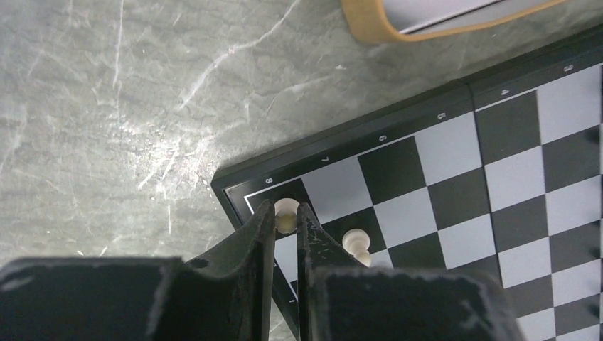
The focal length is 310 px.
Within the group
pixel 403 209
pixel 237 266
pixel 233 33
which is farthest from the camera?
pixel 403 209

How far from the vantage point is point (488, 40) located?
0.158m

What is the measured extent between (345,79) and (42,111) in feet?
0.527

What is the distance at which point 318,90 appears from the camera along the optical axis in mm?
164

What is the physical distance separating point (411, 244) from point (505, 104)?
91 millimetres

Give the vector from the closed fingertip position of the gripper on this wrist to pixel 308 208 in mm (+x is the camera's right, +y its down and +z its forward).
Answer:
(9, -2, -14)

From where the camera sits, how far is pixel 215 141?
0.561 feet

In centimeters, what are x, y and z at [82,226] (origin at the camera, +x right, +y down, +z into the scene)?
(-13.3, 3.3, 18.6)

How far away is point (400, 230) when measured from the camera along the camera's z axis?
180mm

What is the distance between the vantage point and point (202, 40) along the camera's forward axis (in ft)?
0.497

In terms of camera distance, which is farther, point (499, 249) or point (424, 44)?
point (499, 249)

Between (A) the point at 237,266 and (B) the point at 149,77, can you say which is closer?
(A) the point at 237,266

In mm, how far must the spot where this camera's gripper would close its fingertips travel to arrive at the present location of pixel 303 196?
21

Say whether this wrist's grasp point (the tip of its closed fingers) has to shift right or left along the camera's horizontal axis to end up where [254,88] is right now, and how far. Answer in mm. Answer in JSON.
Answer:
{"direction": "left", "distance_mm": 18}

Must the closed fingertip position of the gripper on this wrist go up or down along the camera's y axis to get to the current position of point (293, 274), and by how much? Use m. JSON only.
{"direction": "down", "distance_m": 0.045}

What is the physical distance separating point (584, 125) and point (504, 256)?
8.7 centimetres

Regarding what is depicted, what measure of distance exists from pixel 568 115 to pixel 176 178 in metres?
0.216

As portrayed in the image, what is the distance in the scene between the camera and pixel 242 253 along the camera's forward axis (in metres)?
0.085

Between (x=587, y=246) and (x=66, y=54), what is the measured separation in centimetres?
31.8

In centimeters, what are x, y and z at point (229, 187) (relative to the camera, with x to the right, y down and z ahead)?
(-3.8, 0.8, 16.4)

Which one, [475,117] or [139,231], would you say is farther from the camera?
[139,231]

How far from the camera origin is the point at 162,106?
0.533 feet

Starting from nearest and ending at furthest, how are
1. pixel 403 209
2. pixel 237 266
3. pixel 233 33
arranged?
pixel 237 266 < pixel 233 33 < pixel 403 209

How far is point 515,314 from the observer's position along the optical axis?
0.692ft

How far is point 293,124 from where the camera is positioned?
0.170 meters

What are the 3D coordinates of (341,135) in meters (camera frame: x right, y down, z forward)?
(0.021, -0.019, 0.160)
